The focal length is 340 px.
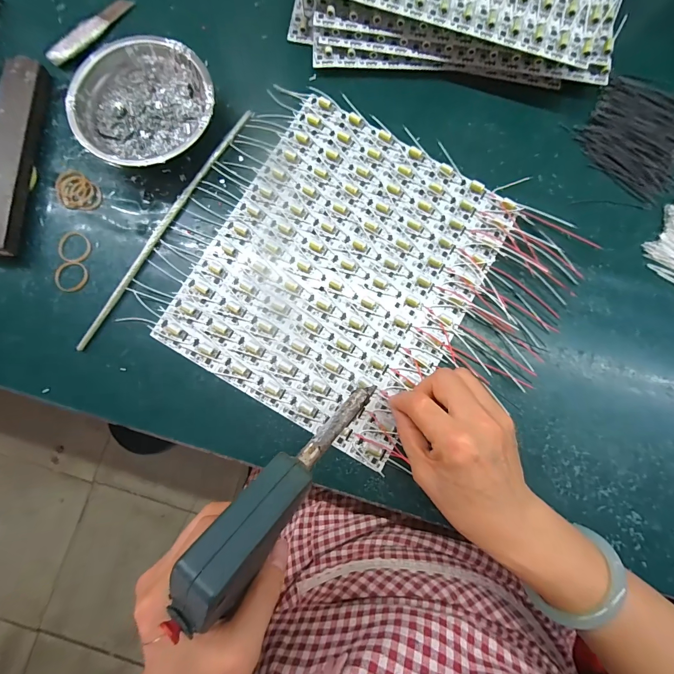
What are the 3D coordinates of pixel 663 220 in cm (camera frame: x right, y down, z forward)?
(32.4, -11.6, 33.8)

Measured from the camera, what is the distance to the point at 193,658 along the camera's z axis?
181 millimetres

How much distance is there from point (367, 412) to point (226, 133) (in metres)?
0.307

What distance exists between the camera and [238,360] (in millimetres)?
311

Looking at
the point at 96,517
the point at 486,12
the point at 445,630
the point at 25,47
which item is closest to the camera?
the point at 445,630

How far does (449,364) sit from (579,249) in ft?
0.572

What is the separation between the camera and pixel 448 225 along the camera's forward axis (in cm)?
33.3

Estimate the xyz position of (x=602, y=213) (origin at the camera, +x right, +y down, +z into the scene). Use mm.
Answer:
(265, -124, 340)

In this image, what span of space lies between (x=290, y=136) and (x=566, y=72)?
0.913 feet

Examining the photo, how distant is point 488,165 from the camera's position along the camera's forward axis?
345 mm

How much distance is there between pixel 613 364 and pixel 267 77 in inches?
17.34

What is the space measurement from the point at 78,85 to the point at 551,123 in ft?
1.501

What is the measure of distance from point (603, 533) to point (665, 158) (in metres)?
0.366

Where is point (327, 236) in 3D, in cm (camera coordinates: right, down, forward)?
(-0.9, -9.7, 32.9)

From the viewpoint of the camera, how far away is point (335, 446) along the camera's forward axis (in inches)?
11.93

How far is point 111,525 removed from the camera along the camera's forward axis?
1020 millimetres

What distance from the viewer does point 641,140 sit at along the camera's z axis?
0.344 m

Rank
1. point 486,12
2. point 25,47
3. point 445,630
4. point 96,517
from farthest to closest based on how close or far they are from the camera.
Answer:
1. point 96,517
2. point 25,47
3. point 486,12
4. point 445,630

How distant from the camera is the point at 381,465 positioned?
30.2 centimetres

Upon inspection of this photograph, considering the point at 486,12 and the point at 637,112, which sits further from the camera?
the point at 637,112

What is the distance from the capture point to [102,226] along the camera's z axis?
0.329 m

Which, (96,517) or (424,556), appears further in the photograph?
(96,517)
